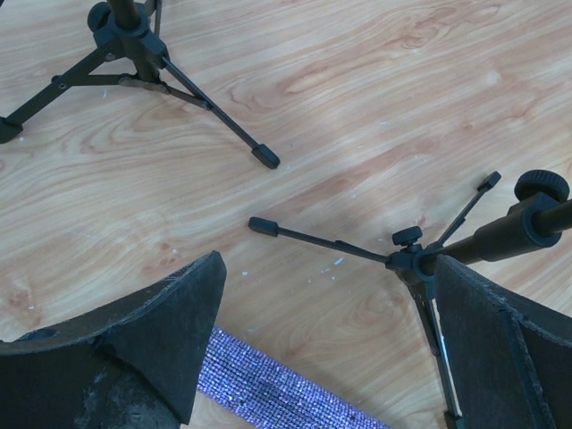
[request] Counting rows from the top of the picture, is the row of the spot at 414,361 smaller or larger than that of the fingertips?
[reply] Larger.
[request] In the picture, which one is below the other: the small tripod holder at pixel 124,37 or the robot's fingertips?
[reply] The robot's fingertips.
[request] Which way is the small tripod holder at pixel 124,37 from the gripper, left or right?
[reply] Left.
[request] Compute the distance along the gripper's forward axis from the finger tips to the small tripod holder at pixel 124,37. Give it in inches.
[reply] 6.0 inches.
